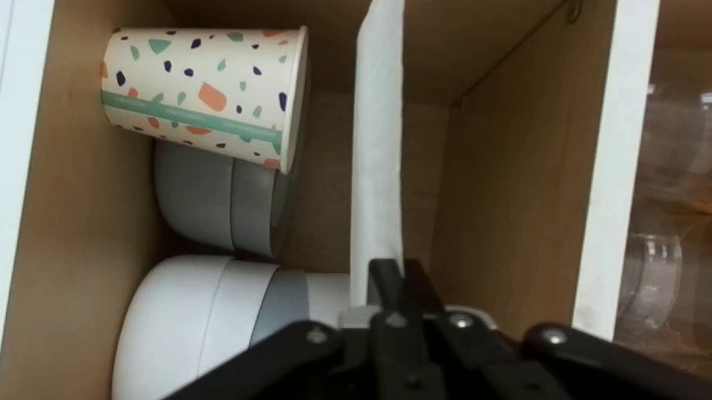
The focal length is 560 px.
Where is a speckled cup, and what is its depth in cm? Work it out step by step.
Pixel: (202, 86)
Edge pixels: (201, 148), (205, 29)
Span in pixels = sqrt((205 - 201)^2 + (148 - 29)^2) = 119 px
Actual span ≈ 6.7 cm
Depth = focal length * actual span / span in pixels = 560 * 6.7 / 119 = 31.5 cm
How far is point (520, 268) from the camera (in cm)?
32.4
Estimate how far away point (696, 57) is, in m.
0.304
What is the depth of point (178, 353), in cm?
40.6
